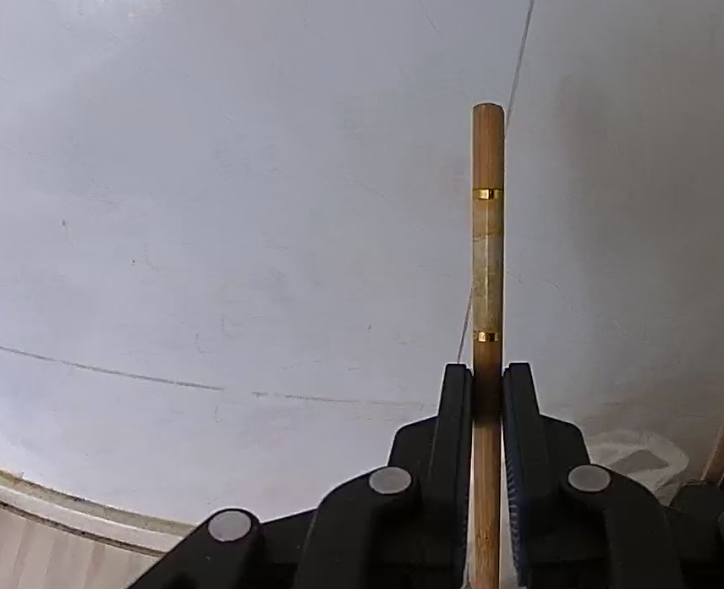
1. What's the extra depth of the white tiled wall near column 310, row 92 beyond the light wooden chopstick near column 488, row 253? Give it in centimetres.
5.1 cm
2. What's the extra depth of the spot at pixel column 352, row 394 beyond the spot at pixel column 299, row 226? Give it in centimetres.
5.9 cm
3. What's the extra depth of the spot at pixel column 142, row 215 beyond the spot at pixel column 561, row 102? Give it in centimetres.
4.3 cm
